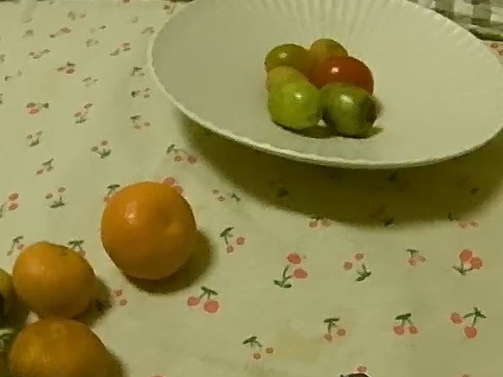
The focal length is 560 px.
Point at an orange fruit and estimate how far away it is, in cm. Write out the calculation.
Location: (148, 227)
Edge pixels: (149, 181), (149, 279)
Size in the image = 279 - 181 = 98 px
Physical size: about 4.2 cm
Distance = focal length * physical size / size in the image = 560 * 4.2 / 98 = 24.0 cm
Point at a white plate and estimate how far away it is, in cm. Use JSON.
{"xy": [443, 89], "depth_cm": 30.5}
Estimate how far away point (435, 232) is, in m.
0.25
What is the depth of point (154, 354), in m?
0.22
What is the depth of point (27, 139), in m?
0.33
